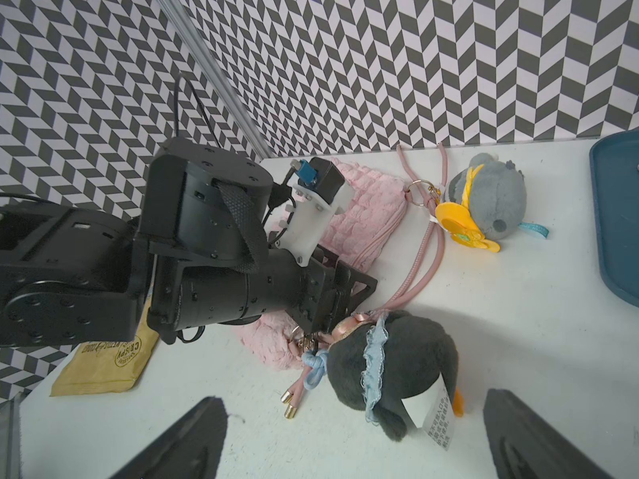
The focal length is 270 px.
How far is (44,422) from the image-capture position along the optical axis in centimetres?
41.7

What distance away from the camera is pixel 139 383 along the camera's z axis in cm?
38.2

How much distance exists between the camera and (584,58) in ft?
0.95

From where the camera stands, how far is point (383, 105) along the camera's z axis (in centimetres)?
46.5

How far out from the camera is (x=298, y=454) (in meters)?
0.23

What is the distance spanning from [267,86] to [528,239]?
22.06 inches

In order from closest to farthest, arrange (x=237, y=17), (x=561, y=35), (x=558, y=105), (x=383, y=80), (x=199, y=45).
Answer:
(x=561, y=35) → (x=558, y=105) → (x=383, y=80) → (x=237, y=17) → (x=199, y=45)

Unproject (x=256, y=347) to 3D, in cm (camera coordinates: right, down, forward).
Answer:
(-7.6, 12.4, 32.7)

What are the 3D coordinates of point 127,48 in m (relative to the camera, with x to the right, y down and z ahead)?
(-0.377, -0.349, 0.547)

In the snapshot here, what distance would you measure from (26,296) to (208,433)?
0.13 meters

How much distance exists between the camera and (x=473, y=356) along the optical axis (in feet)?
0.73

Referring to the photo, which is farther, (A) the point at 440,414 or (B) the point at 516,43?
(B) the point at 516,43

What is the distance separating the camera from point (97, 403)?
392 millimetres

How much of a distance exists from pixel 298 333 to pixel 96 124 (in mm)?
565

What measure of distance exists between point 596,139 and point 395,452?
0.41 meters

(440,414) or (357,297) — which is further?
(357,297)

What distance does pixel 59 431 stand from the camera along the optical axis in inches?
15.32

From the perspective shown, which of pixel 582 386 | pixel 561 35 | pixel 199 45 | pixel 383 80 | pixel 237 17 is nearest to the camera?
pixel 582 386

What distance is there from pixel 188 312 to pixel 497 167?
12.27 inches

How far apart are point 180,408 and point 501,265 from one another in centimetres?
39.7

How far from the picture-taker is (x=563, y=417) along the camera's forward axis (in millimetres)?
176

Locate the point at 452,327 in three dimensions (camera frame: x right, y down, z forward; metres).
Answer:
(0.126, 0.078, 0.248)
